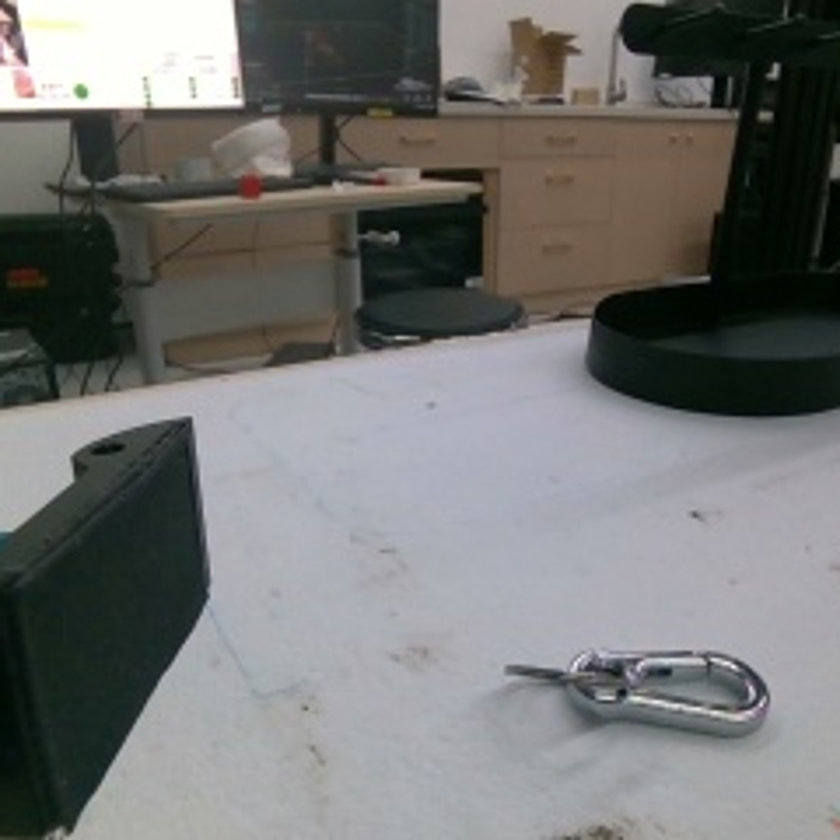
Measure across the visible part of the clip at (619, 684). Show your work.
Actual size ≈ 6.4 cm
Edge pixels: (508, 673), (766, 699)
Apparent size = √((766 − 508)² + (699 − 673)²) = 259 px
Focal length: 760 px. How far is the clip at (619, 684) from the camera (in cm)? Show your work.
Distance = focal length × actual size / apparent size = 760 × 6.4 / 259 = 18.8 cm
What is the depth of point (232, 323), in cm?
193.6
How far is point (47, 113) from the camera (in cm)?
145.4
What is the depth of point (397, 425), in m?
0.37
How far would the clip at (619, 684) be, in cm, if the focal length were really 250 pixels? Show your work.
Distance = focal length × actual size / apparent size = 250 × 6.4 / 259 = 6.2 cm
